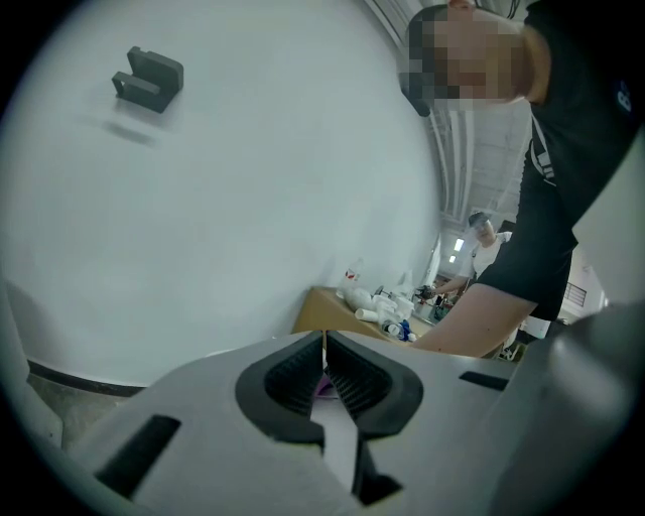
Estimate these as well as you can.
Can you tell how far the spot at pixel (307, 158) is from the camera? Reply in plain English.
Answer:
50.1 cm from the camera.
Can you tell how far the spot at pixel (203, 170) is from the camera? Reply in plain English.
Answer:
30.6 cm from the camera.
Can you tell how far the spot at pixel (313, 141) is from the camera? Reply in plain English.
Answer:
48.9 cm from the camera.
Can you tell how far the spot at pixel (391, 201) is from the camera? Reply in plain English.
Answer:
102.6 cm from the camera.
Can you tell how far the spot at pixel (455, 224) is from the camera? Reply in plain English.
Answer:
291.3 cm from the camera.
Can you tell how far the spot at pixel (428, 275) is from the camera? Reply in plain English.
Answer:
378.5 cm from the camera.
